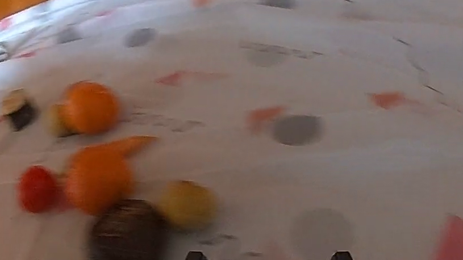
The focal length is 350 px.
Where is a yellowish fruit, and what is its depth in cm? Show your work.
Pixel: (188, 205)
Edge pixels: (163, 193), (213, 218)
Apparent size = sqrt((213 - 163)**2 + (218 - 193)**2) = 56 px
Actual size ~ 2.8 cm
Distance = focal length * actual size / apparent size = 350 * 2.8 / 56 = 17.5 cm
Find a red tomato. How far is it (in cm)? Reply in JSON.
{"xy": [37, 187], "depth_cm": 18.0}
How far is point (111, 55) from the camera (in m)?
0.300
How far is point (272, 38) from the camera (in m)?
0.285
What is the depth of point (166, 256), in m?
0.165
